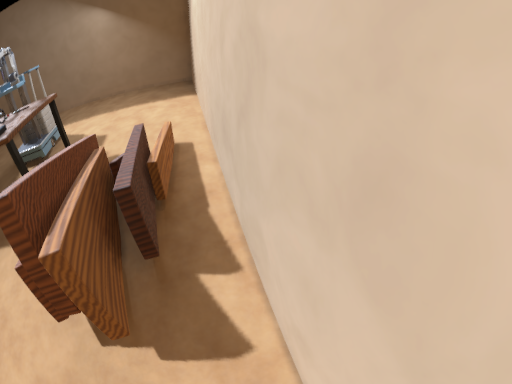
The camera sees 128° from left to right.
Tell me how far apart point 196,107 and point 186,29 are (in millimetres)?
1940

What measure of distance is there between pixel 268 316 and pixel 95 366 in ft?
3.119

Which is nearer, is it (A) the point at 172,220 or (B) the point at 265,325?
(B) the point at 265,325

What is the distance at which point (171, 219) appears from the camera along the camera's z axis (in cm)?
146.0

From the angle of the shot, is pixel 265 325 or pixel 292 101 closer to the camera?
pixel 292 101

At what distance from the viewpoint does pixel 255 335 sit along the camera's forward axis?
940 millimetres

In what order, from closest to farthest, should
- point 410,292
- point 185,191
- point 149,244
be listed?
point 410,292 → point 149,244 → point 185,191

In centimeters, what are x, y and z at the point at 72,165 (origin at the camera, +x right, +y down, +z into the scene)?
(-114.2, -16.5, 110.2)

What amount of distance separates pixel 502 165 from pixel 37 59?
5.603 metres

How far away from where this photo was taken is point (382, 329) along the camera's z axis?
285 mm

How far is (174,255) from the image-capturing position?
1256 millimetres

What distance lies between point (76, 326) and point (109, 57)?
14.259 feet

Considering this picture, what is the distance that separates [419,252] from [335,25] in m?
0.329

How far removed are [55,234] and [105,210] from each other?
2.147 ft

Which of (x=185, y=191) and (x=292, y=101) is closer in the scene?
(x=292, y=101)

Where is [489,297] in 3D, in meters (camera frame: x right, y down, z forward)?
(0.223, 0.101, 0.119)

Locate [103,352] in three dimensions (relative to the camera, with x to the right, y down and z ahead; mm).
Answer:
(-767, 808, 771)

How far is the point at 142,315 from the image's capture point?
3.164 ft

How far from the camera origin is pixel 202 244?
1.326m

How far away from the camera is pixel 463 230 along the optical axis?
0.511ft

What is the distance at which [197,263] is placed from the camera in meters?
1.228

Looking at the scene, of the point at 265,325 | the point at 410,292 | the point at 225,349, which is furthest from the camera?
the point at 265,325

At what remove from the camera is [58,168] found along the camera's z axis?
90.0 cm
